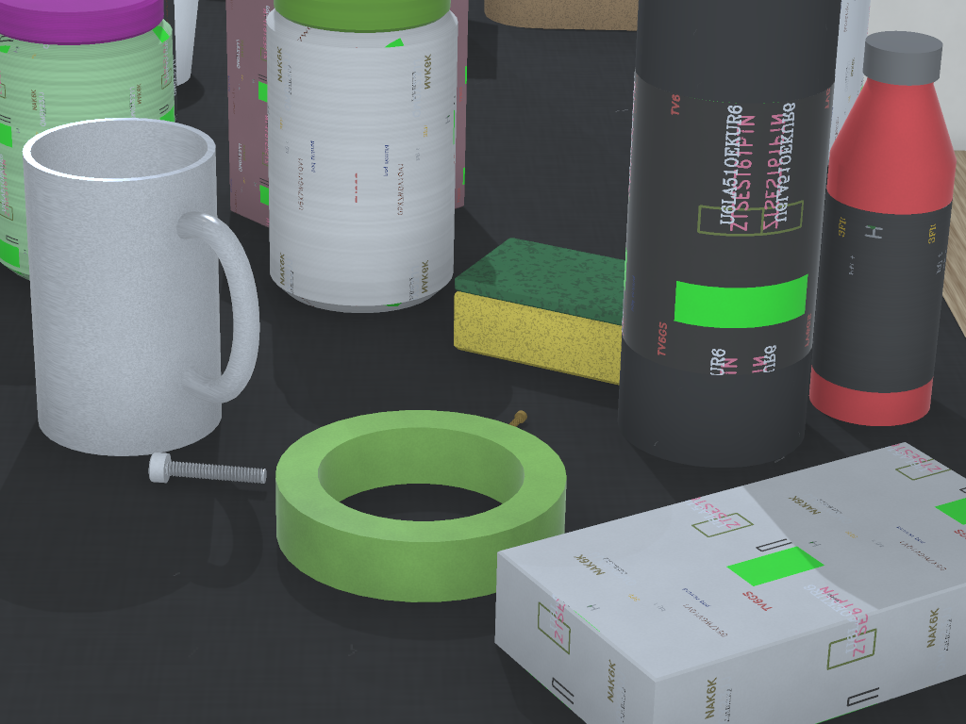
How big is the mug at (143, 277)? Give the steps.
Real size ≈ 13.4 cm
Edge pixels: (134, 118), (153, 452)
Size in the image = sqrt((153 - 134)^2 + (452 - 118)^2) = 335 px
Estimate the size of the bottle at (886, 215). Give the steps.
Real size ≈ 16.0 cm
Edge pixels: (865, 424), (906, 31)
Size in the image = sqrt((906 - 865)^2 + (424 - 31)^2) = 395 px
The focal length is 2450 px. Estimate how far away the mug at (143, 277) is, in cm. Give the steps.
Depth = focal length * real size / size in the image = 2450 * 13.4 / 335 = 98.0 cm
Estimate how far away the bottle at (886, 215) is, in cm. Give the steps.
Depth = focal length * real size / size in the image = 2450 * 16.0 / 395 = 99.2 cm
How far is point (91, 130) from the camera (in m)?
0.973
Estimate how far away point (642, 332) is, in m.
0.955
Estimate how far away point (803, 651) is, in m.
0.776
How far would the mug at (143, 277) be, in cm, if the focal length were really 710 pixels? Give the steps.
Depth = focal length * real size / size in the image = 710 * 13.4 / 335 = 28.4 cm
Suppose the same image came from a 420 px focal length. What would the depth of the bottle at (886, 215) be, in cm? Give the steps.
Depth = focal length * real size / size in the image = 420 * 16.0 / 395 = 17.0 cm
